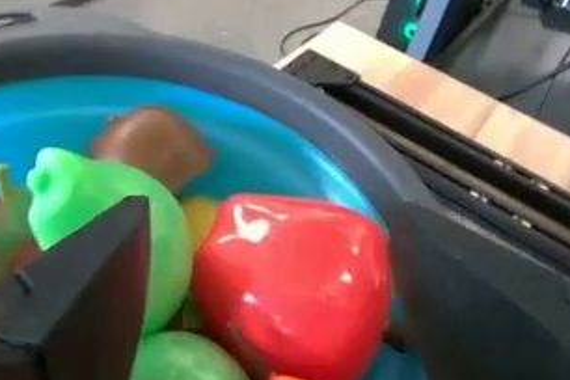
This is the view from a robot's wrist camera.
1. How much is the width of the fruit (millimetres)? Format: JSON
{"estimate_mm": 54}
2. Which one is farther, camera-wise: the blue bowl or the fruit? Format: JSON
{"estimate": "blue bowl"}
